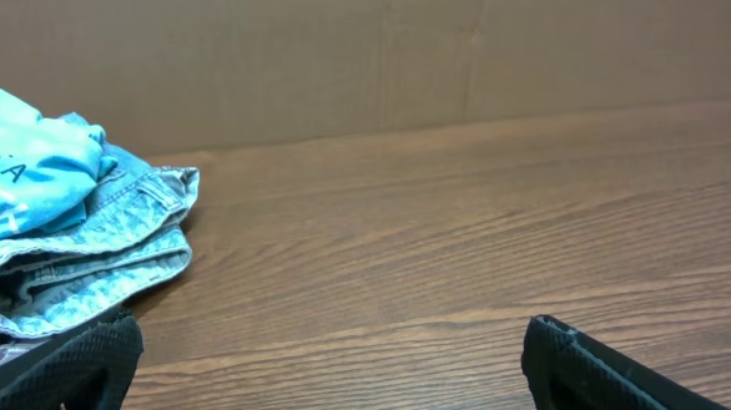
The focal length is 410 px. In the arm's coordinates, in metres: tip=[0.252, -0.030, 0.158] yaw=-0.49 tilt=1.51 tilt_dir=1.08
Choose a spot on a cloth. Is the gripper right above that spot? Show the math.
Cloth: at (20, 162)
Spot straight below the gripper: below the picture
Error right in the picture ≈ -0.230 m
Error up in the picture ≈ 0.198 m
Picture right, in the arm's axes = (cos(yaw), sin(yaw)) = (cos(-0.49), sin(-0.49)) = (0.882, -0.471)
Picture up, in the arm's axes = (-sin(yaw), cos(yaw)) = (0.471, 0.882)
Move = error right × picture right + error up × picture up = -0.230 × (0.882, -0.471) + 0.198 × (0.471, 0.882) = (-0.110, 0.283) m
Goal = tip + move = (0.252, -0.030) + (-0.110, 0.283) = (0.142, 0.253) m
Length of the move = √((-0.110)² + 0.283²) = 0.304 m
Lined up (within 0.02 m)? 0.304 ≥ 0.02, so no
